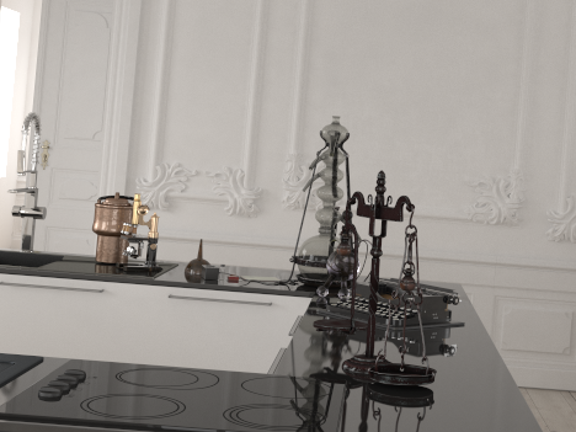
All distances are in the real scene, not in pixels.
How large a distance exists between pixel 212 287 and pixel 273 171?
2.96 metres

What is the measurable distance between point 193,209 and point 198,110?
2.07ft

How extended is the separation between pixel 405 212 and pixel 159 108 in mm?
1686

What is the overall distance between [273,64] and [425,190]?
1250 mm

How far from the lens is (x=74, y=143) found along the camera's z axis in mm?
7635

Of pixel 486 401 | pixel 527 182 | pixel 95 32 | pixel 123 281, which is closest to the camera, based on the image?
pixel 486 401

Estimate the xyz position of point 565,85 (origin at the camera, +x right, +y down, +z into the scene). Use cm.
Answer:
(176, -82, 675)

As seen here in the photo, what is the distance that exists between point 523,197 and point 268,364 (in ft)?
10.6

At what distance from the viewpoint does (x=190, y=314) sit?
406 cm

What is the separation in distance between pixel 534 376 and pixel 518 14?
7.52ft

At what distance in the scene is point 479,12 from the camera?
6.77 metres

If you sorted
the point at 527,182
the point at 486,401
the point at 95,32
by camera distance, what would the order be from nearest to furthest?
the point at 486,401 < the point at 527,182 < the point at 95,32

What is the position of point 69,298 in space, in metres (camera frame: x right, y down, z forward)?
(-0.79, 0.29, 4.10)

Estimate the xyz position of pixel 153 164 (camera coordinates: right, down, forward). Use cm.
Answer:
(-84, -33, 698)

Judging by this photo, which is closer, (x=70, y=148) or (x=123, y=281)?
(x=123, y=281)

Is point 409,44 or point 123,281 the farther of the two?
point 409,44

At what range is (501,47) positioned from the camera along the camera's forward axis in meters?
6.77

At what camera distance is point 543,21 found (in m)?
6.73

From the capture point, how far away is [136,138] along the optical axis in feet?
23.0

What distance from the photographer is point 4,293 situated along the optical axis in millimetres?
4113

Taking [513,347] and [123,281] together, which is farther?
[513,347]

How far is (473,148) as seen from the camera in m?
6.82

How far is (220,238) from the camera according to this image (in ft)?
22.8
